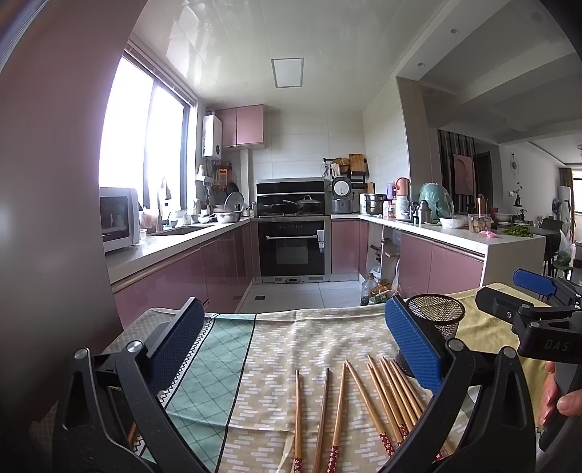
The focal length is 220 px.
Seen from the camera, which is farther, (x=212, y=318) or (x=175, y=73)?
(x=175, y=73)

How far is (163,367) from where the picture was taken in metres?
0.07

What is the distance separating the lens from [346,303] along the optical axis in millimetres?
2045

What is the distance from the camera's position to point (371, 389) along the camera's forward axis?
22.6 cm

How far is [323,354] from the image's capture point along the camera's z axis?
1.033ft

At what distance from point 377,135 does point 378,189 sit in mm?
685

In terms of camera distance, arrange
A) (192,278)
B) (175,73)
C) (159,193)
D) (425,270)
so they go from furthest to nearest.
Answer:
1. (175,73)
2. (159,193)
3. (425,270)
4. (192,278)

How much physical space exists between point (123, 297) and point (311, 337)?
54.6 centimetres

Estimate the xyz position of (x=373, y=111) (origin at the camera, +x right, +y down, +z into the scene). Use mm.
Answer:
(1011, -1567, 2395)

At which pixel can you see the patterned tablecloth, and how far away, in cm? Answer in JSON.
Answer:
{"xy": [276, 346], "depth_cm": 34.2}

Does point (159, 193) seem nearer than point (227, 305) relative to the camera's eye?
Yes

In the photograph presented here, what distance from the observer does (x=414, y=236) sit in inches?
49.17

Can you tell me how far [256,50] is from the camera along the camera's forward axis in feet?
4.68

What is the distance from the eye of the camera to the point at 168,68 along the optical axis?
4.543 ft

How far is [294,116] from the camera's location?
286.1cm

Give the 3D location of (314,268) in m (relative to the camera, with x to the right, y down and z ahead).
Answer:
(0.243, 0.393, 2.611)

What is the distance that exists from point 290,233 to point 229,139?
1.48 meters

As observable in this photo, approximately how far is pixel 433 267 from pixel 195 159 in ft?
8.00
